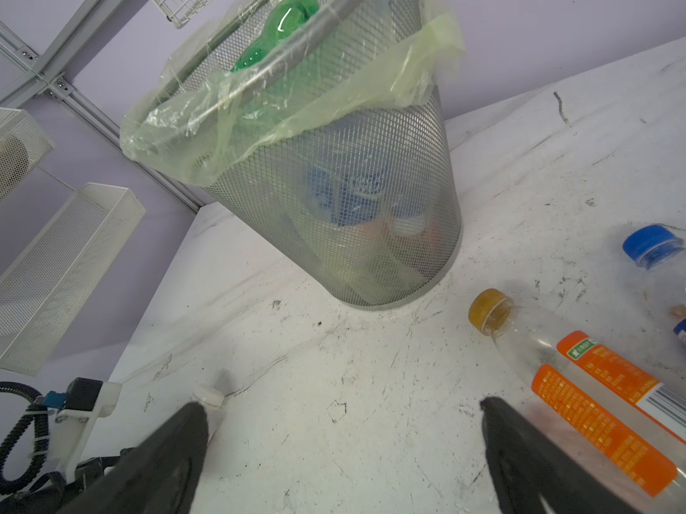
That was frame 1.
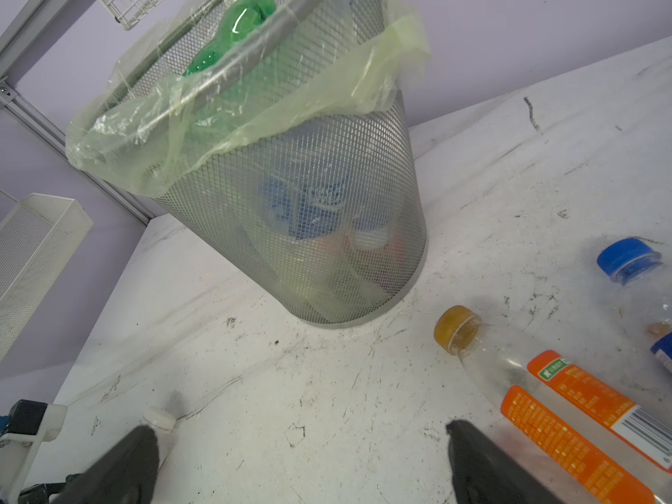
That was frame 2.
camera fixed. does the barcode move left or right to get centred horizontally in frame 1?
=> left
